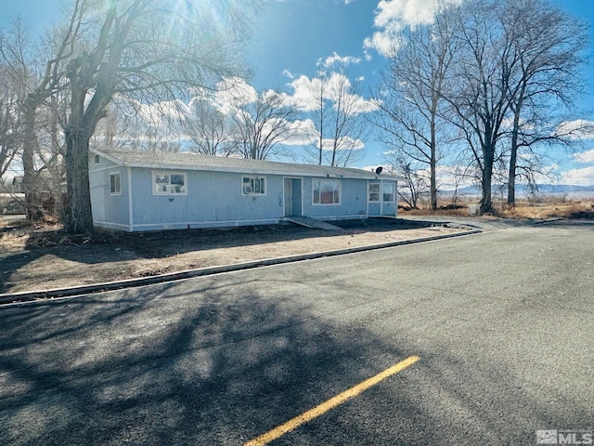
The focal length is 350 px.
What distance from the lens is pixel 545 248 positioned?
411 inches

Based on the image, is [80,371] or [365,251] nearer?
[80,371]

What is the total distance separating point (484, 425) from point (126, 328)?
379 cm

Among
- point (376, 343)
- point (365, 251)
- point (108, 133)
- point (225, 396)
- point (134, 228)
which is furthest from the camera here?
point (108, 133)

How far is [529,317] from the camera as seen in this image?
4379mm

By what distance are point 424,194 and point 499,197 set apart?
667 cm

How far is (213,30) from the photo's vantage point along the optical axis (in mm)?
12742

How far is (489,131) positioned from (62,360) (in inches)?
1279

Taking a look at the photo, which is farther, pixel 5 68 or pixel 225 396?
pixel 5 68

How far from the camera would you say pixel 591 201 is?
45281mm

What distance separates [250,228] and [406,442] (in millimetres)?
13839

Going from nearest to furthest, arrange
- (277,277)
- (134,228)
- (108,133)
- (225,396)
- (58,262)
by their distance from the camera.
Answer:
(225,396) < (277,277) < (58,262) < (134,228) < (108,133)

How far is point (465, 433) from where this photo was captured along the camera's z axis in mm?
2230

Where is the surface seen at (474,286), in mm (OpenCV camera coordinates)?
(2989, 1069, 5918)

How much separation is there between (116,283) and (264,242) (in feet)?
20.0

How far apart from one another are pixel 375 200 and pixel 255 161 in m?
8.36

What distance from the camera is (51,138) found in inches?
564

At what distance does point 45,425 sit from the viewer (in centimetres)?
242

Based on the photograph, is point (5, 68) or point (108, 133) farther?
point (108, 133)

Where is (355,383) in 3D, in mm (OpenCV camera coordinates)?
(469, 1296, 2848)

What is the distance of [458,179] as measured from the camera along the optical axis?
31.8 meters

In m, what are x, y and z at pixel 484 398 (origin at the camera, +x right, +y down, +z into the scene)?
(1.40, 1.30, 2.62)

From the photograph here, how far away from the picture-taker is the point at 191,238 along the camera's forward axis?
1265 centimetres
